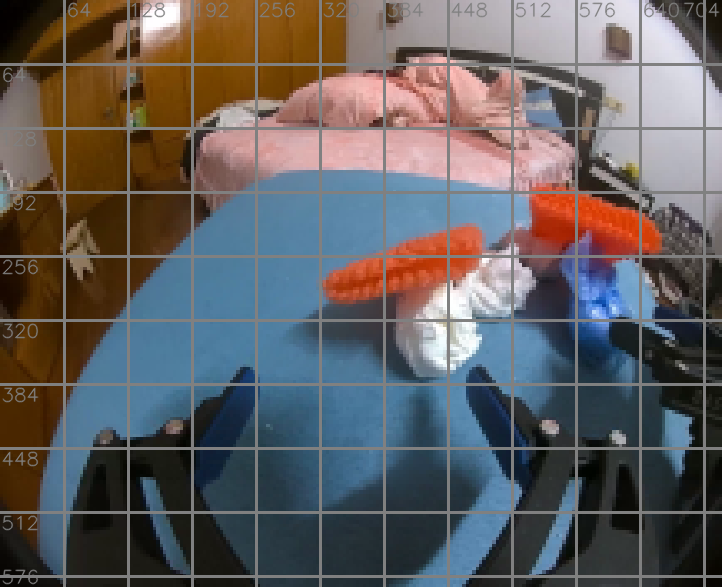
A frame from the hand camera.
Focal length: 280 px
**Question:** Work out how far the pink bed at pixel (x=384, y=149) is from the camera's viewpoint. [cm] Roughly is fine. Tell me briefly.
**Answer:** 62 cm, roughly.

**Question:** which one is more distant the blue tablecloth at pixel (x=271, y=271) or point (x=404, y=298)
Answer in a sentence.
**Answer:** The blue tablecloth at pixel (x=271, y=271) sits farther back.

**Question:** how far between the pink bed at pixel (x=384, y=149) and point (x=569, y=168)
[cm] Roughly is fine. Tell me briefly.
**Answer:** Just about 127 cm.

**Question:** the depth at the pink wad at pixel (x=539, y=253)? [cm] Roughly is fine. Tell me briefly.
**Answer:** Roughly 19 cm from the viewpoint.

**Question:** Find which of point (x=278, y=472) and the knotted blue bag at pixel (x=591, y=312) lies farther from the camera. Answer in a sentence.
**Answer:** The knotted blue bag at pixel (x=591, y=312) is more distant.

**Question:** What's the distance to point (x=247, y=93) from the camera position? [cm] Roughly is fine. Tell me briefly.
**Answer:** Depth: 209 cm.

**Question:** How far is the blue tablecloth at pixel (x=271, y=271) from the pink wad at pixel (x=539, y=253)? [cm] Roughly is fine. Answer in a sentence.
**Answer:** It comes to 22 cm.

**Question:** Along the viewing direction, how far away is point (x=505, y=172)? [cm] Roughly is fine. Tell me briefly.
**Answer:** 65 cm from the camera.

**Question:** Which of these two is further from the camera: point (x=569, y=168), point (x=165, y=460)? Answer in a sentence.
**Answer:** Point (x=569, y=168) is farther.

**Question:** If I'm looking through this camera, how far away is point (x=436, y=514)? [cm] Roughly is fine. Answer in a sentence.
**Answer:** Its depth is about 10 cm.

